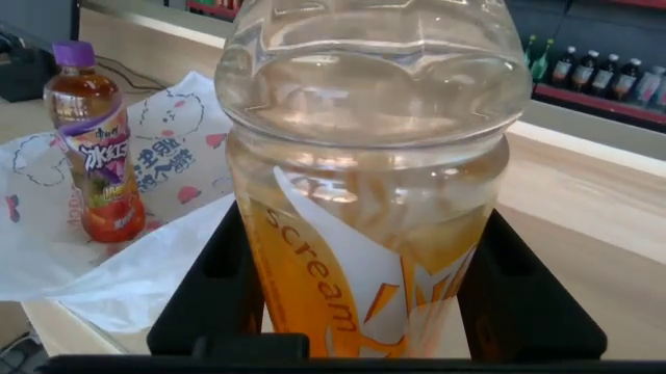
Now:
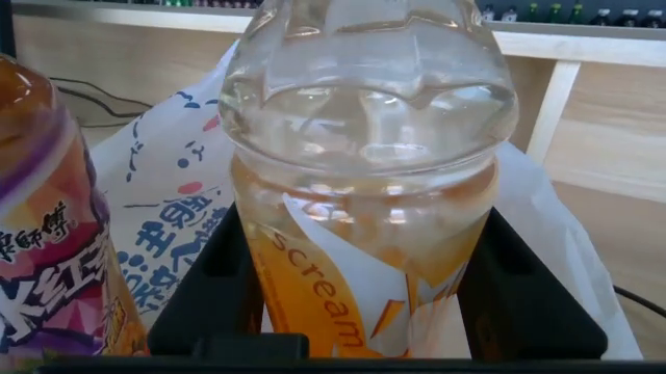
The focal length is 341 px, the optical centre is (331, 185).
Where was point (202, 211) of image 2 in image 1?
[171, 148]
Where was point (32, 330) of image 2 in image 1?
[99, 167]
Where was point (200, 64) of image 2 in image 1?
[197, 60]
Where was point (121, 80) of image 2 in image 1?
[142, 61]
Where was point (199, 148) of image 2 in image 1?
[169, 116]
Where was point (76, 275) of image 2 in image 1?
[114, 153]
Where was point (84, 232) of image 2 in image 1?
[119, 138]
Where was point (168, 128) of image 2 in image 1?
[155, 105]
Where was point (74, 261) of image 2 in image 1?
[114, 147]
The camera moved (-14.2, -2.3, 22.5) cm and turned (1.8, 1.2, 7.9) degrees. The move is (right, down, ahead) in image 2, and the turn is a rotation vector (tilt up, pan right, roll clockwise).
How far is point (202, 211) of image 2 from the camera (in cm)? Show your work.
Same point in image 1: (171, 148)
Lens distortion: small
With the camera's turn undone = (171, 148) rotated by (-1.8, -1.2, -7.9) degrees = (160, 181)
Shift in x = 160 - 202 = -42 px
Pixels from centre = 160 - 331 = -171 px
Depth = (focal length * move right - pixels from centre * move ahead) / shift = (341 * (-14.2) - (-171) * 22.5) / (-42) = (-4842.2 - (-3847.5)) / (-42) = -994.7 / (-42) = 23.7 cm
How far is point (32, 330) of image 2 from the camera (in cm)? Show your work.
Same point in image 1: (99, 167)
Lens distortion: small
With the camera's turn undone = (99, 167) rotated by (-1.8, -1.2, -7.9) degrees = (89, 211)
Shift in y = 211 - 330 = -119 px
Pixels from centre = 211 - 185 = 26 px
Depth = (focal length * move down - pixels from centre * move ahead) / shift = (341 * (-2.3) - 26 * 22.5) / (-119) = (-784.3 - 585) / (-119) = -1369.3 / (-119) = 11.5 cm
